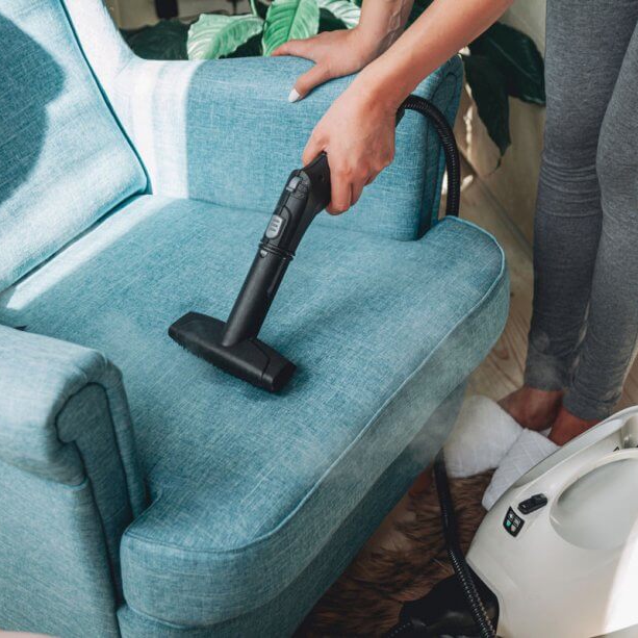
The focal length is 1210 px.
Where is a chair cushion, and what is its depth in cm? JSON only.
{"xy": [234, 429], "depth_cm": 130.0}
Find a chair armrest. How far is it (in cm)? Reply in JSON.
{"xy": [270, 138], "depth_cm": 156.3}
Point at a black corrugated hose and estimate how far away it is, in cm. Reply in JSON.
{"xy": [447, 147], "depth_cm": 152.6}
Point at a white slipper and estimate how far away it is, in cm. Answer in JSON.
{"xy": [479, 437], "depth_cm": 175.0}
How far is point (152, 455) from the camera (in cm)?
129.0
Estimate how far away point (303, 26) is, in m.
1.86
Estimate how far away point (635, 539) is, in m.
1.42
